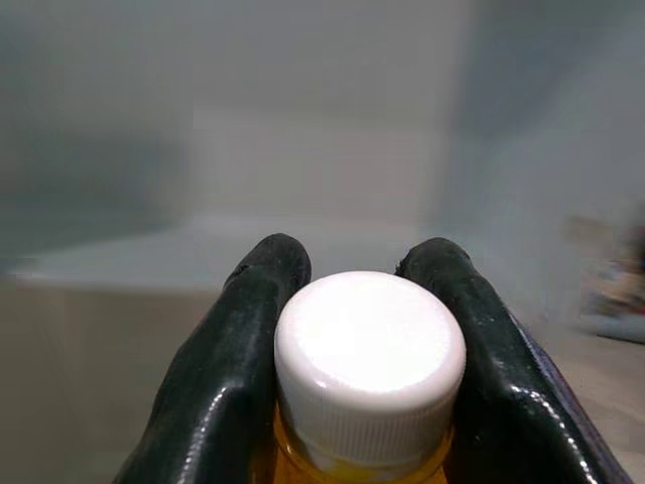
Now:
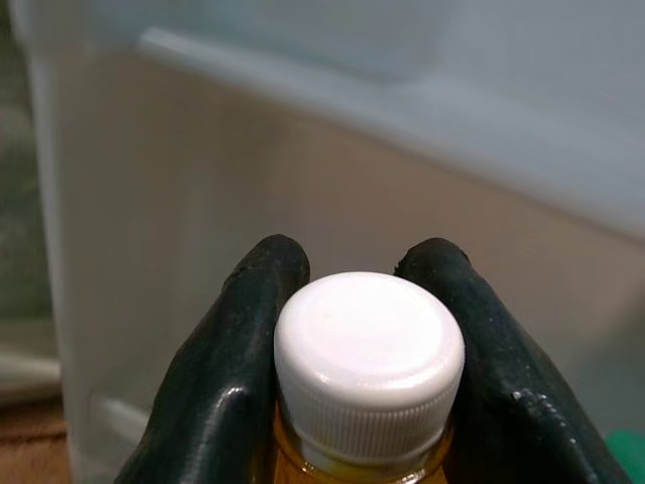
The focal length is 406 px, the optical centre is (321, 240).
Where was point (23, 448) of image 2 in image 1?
out of view
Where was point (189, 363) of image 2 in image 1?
on the gripper
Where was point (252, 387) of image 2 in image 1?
on the gripper
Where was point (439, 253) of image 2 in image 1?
on the gripper
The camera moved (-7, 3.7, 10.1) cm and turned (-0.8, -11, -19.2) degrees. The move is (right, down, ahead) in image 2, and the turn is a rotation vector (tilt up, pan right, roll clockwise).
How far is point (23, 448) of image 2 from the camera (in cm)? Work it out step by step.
In image 1: out of view, so can't triangulate
Estimated depth ~ 41.7 cm
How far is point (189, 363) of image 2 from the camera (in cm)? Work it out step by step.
In image 1: it moves with the camera, so can't triangulate
Estimated depth ~ 5.9 cm
